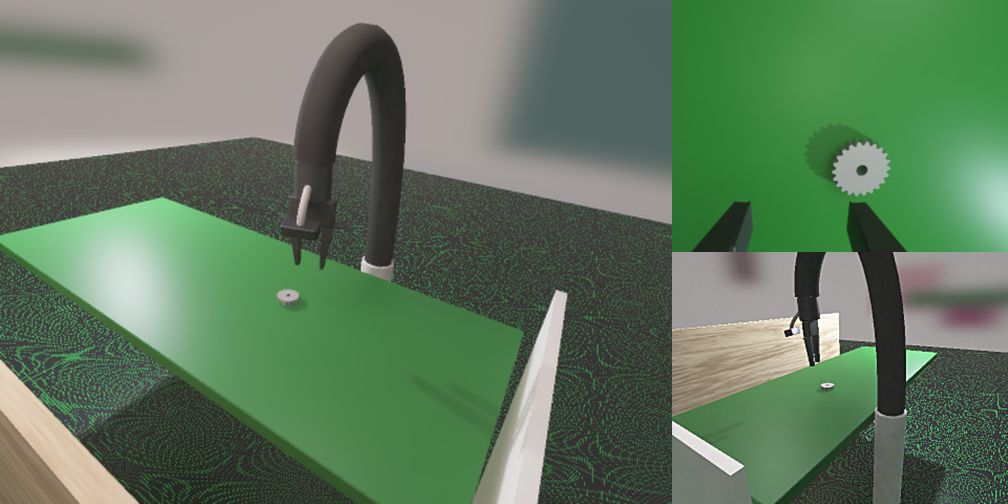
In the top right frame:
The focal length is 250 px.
The gear at (864, 175) has a depth from the camera of 22.5 centimeters.
Along the camera's viewing axis, pixel (776, 98) is 20.8 centimeters out.
The camera is separated from pixel (824, 50) by 20.4 centimeters.
Between pixel (914, 246) and pixel (968, 78), the more distant from the lens is pixel (914, 246).
Seen from the camera, of pixel (699, 30) and pixel (737, 156) the further one is pixel (737, 156).
From where the picture was taken, pixel (907, 103) is about 22.7 centimeters away.
Measured in 3D, the distance from the gear at (864, 175) to pixel (907, 103) is 7.5 centimeters.
Pixel (824, 50) lies at a distance from pixel (699, 30) of about 11.0 centimeters.
